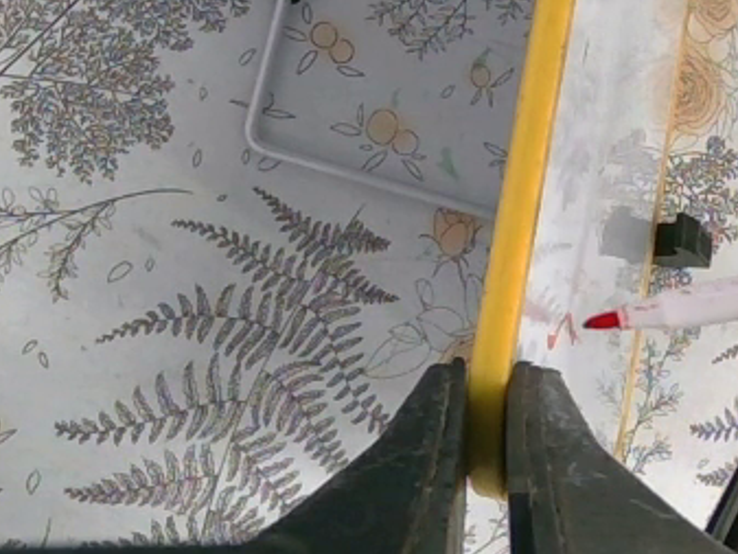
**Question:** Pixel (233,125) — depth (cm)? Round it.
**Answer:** Pixel (233,125) sits about 32 cm away.

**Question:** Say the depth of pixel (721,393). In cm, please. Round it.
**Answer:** Close to 37 cm.

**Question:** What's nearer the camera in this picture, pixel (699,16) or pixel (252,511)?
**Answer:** The closer one is pixel (252,511).

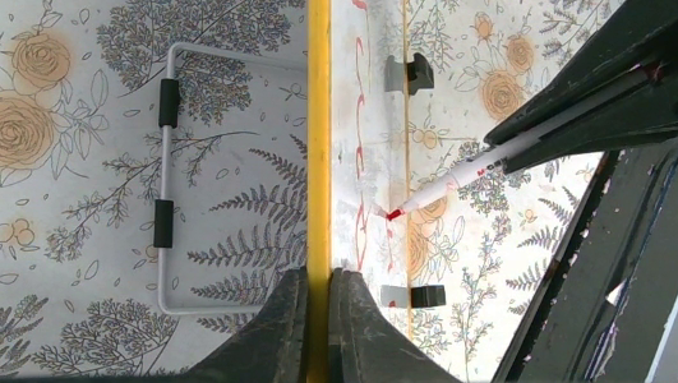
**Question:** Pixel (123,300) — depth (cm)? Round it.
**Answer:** Pixel (123,300) sits about 29 cm away.

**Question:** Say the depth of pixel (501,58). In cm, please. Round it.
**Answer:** Close to 43 cm.

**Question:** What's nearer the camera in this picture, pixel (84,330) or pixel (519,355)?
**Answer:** The closer one is pixel (84,330).

